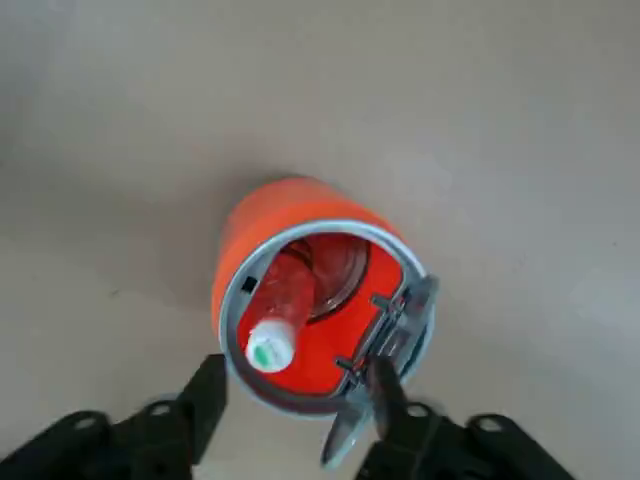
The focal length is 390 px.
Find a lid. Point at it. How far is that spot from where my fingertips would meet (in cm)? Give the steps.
Where the fingertips would meet: pixel (301, 371), depth ≈ 15.6 cm
Lid: pixel (270, 350), depth ≈ 25.4 cm
Forward = object depth - fingertip depth = 25.4 - 15.6 = 9.8 cm
Right of the fingertips ≈ -2.5 cm
Down from the fingertips ≈ 1.8 cm
Straight-line distance = √(forward² + right² + down²) = √(9.8² + (-2.5)² + 1.8²) = 10.3 cm
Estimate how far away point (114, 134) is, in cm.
41.6
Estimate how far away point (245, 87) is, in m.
0.429
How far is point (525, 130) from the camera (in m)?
0.495
